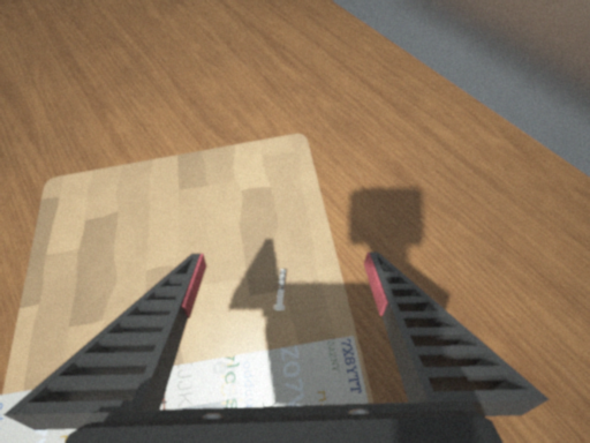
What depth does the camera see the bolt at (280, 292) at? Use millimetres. 209mm
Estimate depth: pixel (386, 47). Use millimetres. 318mm
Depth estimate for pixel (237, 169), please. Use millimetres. 262mm
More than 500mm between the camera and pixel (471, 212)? No
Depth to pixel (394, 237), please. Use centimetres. 23.0cm
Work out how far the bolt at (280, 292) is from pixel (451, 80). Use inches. 14.5in
